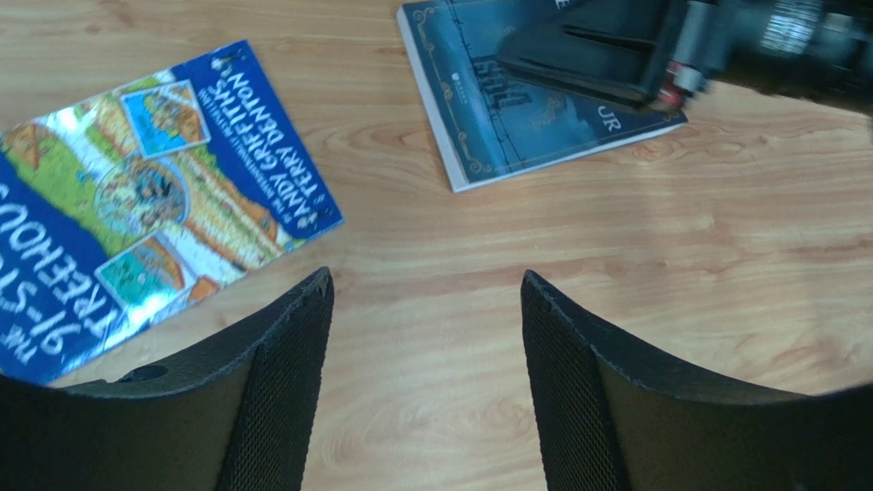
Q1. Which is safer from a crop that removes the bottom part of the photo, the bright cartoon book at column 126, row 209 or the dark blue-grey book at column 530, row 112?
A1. the dark blue-grey book

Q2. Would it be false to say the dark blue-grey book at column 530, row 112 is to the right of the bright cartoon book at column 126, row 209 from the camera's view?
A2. no

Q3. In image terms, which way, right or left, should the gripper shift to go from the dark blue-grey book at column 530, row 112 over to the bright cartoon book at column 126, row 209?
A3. left

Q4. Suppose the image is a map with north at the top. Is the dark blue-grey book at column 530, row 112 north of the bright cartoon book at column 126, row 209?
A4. yes

